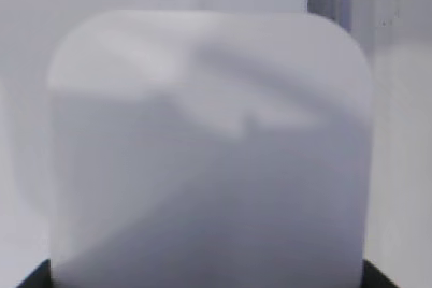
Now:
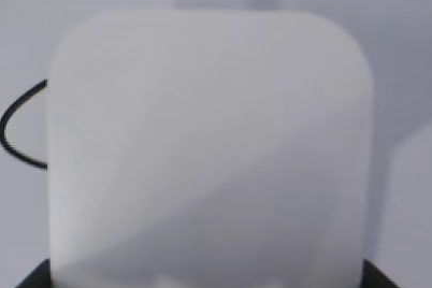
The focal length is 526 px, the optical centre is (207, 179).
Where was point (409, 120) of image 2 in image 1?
out of view
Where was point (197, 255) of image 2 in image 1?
out of view
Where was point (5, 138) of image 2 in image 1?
out of view
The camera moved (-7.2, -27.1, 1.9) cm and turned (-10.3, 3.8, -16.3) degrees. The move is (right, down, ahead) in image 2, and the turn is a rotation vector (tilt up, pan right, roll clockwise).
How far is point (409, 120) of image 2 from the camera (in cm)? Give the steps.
Same point in image 1: out of view, so can't triangulate
Estimated depth ≈ 16.8 cm
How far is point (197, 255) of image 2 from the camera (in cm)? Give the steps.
Same point in image 1: out of view, so can't triangulate
Estimated depth ≈ 10.2 cm
